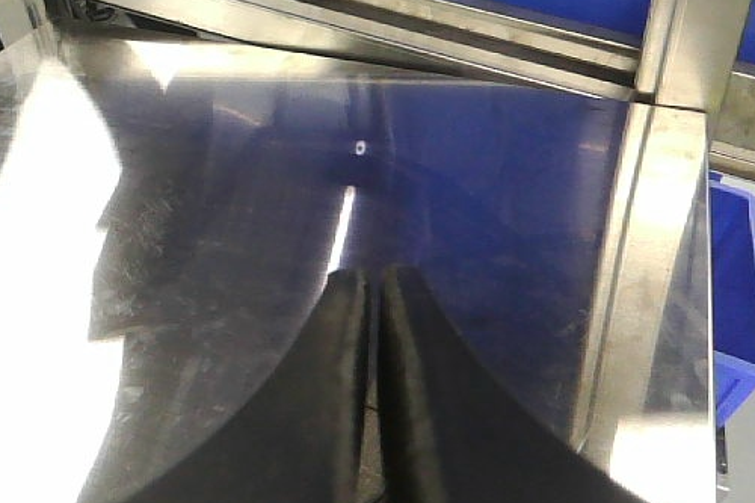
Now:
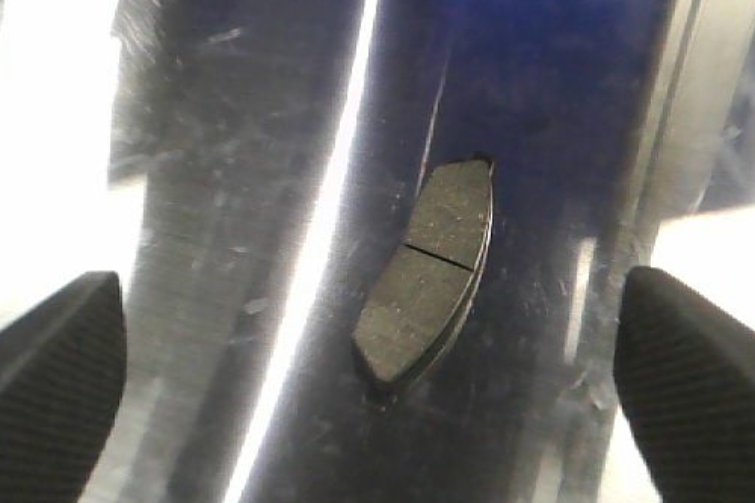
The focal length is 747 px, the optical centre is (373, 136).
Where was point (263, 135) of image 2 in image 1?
[249, 315]
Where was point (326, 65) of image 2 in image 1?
[307, 265]
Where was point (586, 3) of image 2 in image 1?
[520, 234]
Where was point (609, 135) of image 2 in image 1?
[540, 333]
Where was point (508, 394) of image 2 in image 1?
out of view
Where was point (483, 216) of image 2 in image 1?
hidden
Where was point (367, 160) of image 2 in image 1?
hidden
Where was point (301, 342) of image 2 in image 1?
hidden
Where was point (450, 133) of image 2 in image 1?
hidden
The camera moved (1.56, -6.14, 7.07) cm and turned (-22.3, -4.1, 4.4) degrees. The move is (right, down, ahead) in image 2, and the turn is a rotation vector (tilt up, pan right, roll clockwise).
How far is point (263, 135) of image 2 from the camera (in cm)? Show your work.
In image 1: (249, 315)
Lens distortion: small
With the camera's turn undone = (249, 315) rotated by (22.3, 4.1, -4.4) degrees = (308, 27)
Shift in y = 27 - 135 = -108 px
Pixels from centre = 27 - 136 = -109 px
Depth = (focal length × move down - pixels from centre × move ahead) / shift = (747 × (-6.14) - (-109) × 7.07) / (-108) = (-4586.58 - (-770.63)) / (-108) = -3815.95 / (-108) = 35.3 cm
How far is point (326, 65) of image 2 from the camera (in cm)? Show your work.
In image 1: (307, 265)
Lens distortion: small
With the camera's turn undone = (307, 265) rotated by (22.3, 4.1, -4.4) degrees = (360, -27)
Shift in y = -27 - 65 = -92 px
Pixels from centre = -27 - 136 = -163 px
Depth = (focal length × move down - pixels from centre × move ahead) / shift = (747 × (-6.14) - (-163) × 7.07) / (-92) = (-4586.58 - (-1152.41)) / (-92) = -3434.17 / (-92) = 37.3 cm
